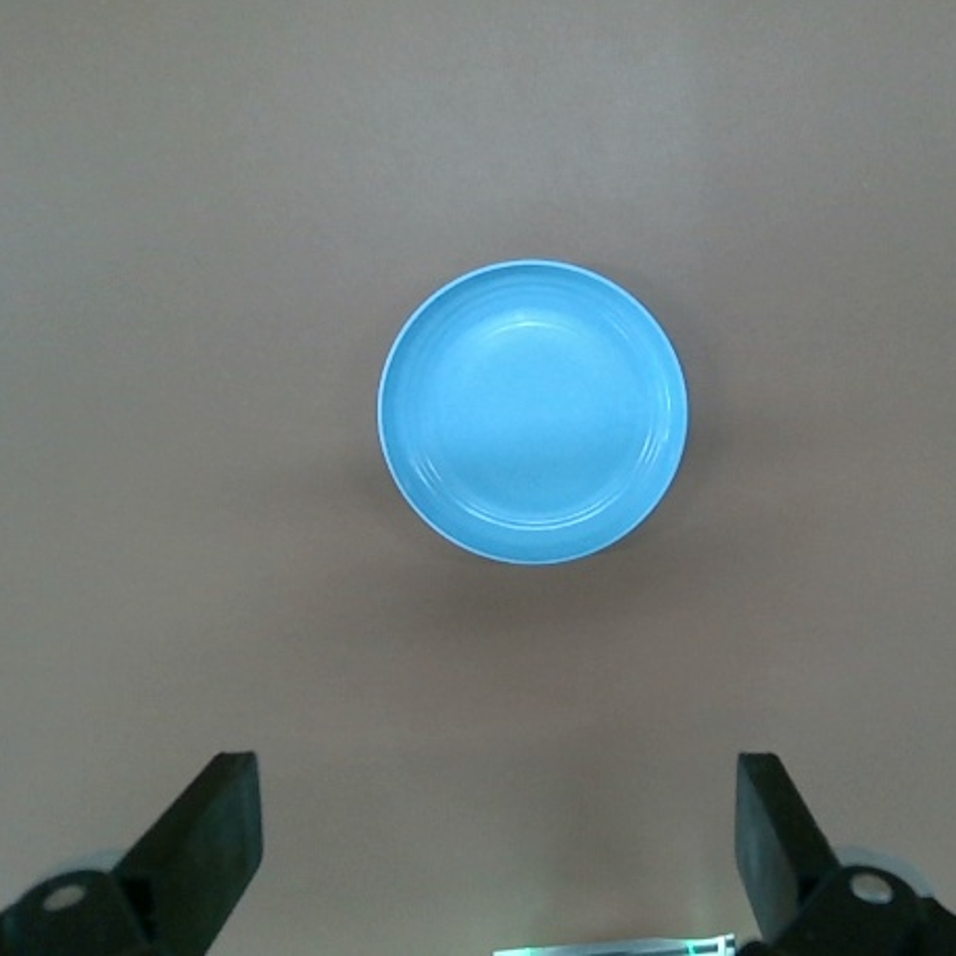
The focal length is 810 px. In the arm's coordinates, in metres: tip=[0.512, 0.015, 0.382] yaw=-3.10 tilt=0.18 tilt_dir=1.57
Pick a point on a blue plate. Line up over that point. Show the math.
Blue plate: at (533, 401)
Where the gripper would land: (539, 405)
Gap right in the image ≈ -0.004 m
Gap up in the image ≈ 0.002 m
Image right, in the arm's axes = (cos(yaw), sin(yaw)) = (cos(-3.10), sin(-3.10)) = (-0.999, -0.042)
Image up, in the arm's axes = (-sin(yaw), cos(yaw)) = (0.042, -0.999)
Move = gap right × image right + gap up × image up = -0.004 × (-0.999, -0.042) + 0.002 × (0.042, -0.999) = (0.004, -0.002) m
Goal = tip + move = (0.512, 0.015) + (0.004, -0.002) = (0.516, 0.013) m
Distance to move = √(0.004² + (-0.002)²) = 0.004 m
Lined up before the move (within 0.02 m)? 0.004 < 0.02, so yes
